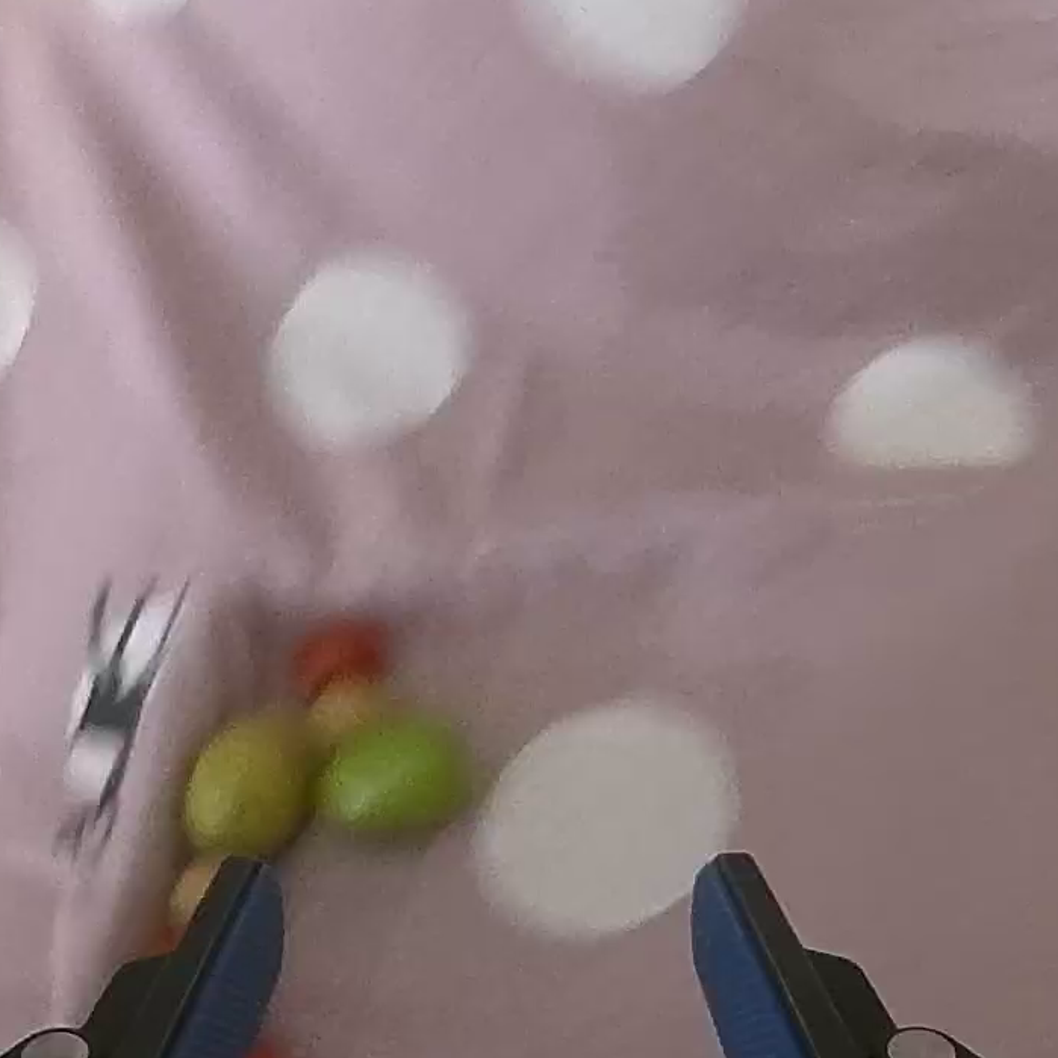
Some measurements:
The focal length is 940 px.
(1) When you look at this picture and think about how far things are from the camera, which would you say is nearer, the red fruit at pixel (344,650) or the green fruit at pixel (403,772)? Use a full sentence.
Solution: In the comparison between the red fruit at pixel (344,650) and the green fruit at pixel (403,772), the closer to the camera is the green fruit.
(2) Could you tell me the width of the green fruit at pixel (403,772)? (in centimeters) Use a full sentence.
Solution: The green fruit at pixel (403,772) is approximately 4 cm in width.
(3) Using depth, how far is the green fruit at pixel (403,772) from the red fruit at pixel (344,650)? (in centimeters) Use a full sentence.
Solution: The straight-line distance between the green fruit at pixel (403,772) and the red fruit at pixel (344,650) is 6 cm.
